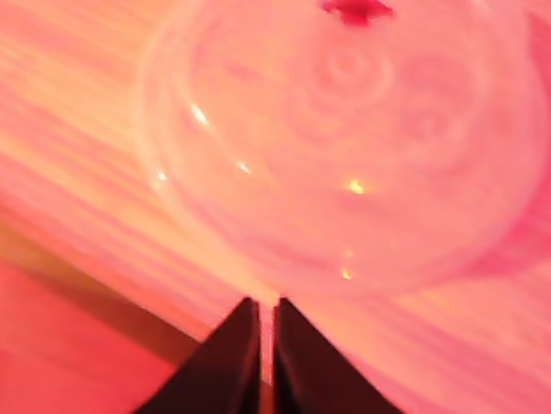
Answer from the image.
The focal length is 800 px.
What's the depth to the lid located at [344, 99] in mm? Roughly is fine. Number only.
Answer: 355
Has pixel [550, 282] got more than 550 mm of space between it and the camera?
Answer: No.
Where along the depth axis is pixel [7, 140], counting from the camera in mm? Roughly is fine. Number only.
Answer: 354
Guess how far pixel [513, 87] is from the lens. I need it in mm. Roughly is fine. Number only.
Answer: 361
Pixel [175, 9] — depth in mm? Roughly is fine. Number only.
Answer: 394
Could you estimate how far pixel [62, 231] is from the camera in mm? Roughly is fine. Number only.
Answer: 336
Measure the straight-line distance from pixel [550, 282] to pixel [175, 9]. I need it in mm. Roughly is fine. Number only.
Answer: 216
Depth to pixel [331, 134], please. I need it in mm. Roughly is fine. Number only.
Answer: 351
